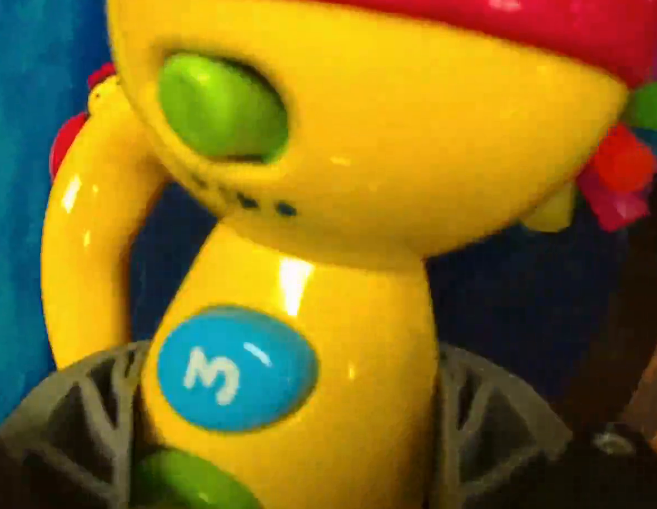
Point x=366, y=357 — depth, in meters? 0.089 m
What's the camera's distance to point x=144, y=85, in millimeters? 71 mm
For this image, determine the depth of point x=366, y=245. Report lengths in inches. 3.1 in
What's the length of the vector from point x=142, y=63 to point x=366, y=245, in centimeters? 4.0 cm
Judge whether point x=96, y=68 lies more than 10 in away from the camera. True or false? false
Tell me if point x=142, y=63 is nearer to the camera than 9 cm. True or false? true
